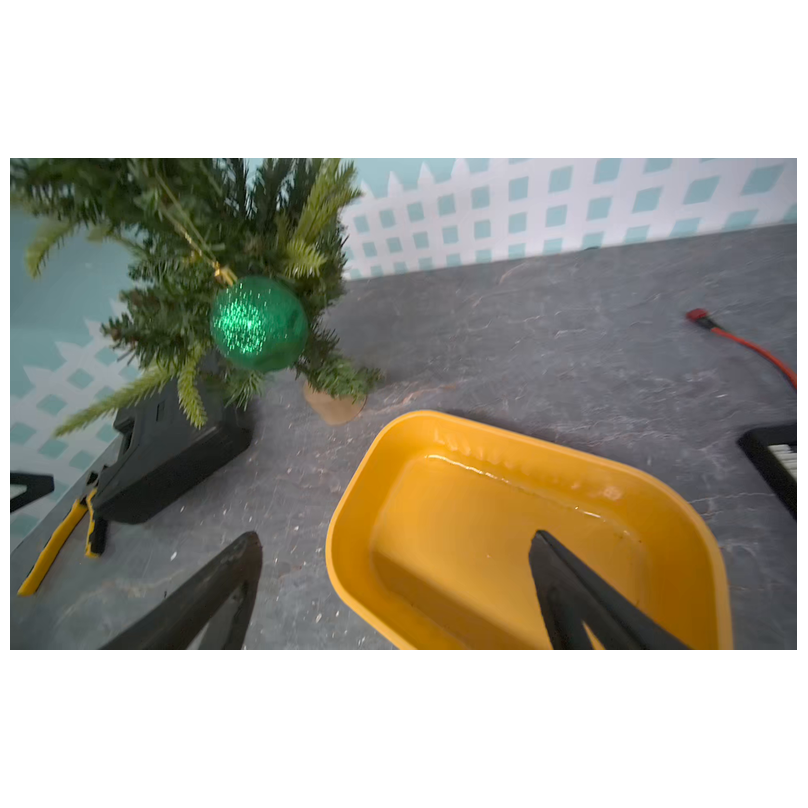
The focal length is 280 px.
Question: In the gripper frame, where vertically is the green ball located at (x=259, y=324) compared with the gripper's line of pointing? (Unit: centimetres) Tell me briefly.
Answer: Target offset 5.0 cm up.

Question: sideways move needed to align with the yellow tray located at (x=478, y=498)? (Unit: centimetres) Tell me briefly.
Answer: For the yellow tray located at (x=478, y=498): 7.5 cm right.

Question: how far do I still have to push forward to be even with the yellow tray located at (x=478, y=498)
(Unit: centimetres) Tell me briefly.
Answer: The yellow tray located at (x=478, y=498): 14.2 cm.

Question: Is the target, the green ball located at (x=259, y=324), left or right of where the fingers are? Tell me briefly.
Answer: Left, no doubt.

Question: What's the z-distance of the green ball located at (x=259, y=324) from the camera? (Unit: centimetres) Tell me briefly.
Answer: Maybe 16.8 cm.

